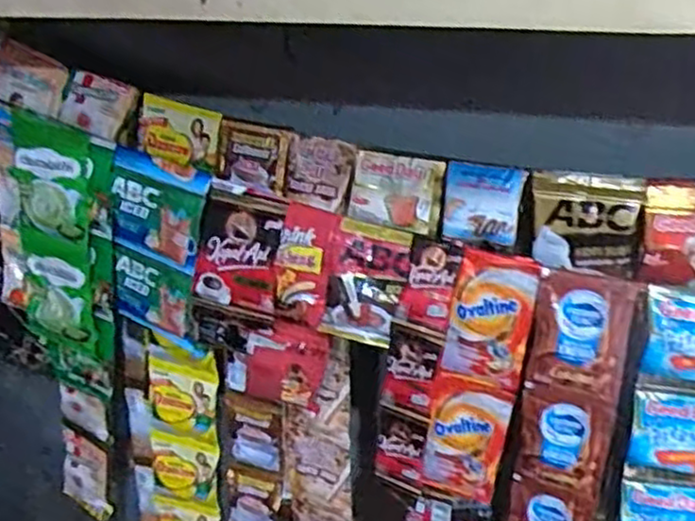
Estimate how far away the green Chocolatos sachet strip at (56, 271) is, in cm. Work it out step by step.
Opposite edges: (55, 120), (60, 379)
Physical span ≈ 27.0 cm
Apparent span = sqrt((60 - 55)^2 + (379 - 120)^2) = 259 px
Focal length ≈ 720 px
Depth = focal length * physical span / apparent span = 720 * 27.0 / 259 = 75.1 cm
